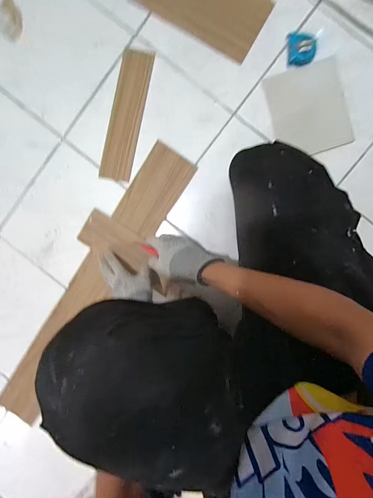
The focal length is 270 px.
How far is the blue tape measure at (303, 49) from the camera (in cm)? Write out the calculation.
Edge pixels: (301, 32), (301, 66)
Actual size ≈ 7.9 cm
Size in pixels = 66 - 32 = 34 px
Depth = focal length · actual size / size in pixels = 270 · 7.9 / 34 = 62.7 cm
